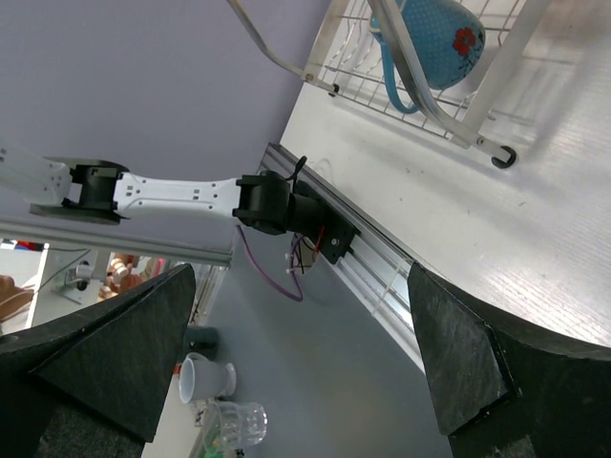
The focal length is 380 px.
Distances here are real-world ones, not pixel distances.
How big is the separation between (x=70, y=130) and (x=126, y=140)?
0.094 m

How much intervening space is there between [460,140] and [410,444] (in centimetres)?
33.7

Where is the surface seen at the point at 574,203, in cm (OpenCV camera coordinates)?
(23.5, -2.1, 33.5)

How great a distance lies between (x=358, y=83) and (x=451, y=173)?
0.272 meters

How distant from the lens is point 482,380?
0.273 feet

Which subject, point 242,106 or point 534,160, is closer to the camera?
point 534,160

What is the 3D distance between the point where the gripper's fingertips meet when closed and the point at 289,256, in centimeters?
54.8

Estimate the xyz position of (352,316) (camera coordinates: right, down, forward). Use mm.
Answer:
(57, 128, 540)

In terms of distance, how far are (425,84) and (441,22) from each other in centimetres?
10.9

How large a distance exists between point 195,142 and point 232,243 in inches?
10.50

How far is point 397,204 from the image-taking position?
511mm

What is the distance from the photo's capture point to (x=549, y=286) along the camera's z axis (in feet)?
1.110

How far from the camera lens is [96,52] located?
25.38 inches

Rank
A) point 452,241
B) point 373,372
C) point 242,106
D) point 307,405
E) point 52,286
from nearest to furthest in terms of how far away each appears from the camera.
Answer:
1. point 452,241
2. point 373,372
3. point 307,405
4. point 242,106
5. point 52,286

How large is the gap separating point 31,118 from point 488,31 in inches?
28.83

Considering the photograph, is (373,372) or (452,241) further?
(373,372)

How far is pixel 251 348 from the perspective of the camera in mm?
760

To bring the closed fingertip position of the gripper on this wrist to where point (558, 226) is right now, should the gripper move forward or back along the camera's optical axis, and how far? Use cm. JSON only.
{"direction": "forward", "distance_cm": 19.2}

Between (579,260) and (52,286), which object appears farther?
(52,286)

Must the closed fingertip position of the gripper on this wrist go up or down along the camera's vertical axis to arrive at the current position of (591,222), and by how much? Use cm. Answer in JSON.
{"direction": "up", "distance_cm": 2.2}

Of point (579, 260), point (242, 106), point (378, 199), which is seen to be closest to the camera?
point (579, 260)

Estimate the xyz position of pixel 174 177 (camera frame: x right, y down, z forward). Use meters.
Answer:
(-0.298, -0.105, 0.802)

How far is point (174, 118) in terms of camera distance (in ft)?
2.459

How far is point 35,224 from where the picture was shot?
28.03 inches

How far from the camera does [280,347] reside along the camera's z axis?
2.220 feet

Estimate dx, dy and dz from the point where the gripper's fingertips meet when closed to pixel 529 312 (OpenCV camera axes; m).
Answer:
(0.208, 0.062, 0.199)

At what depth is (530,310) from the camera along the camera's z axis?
1.143 feet
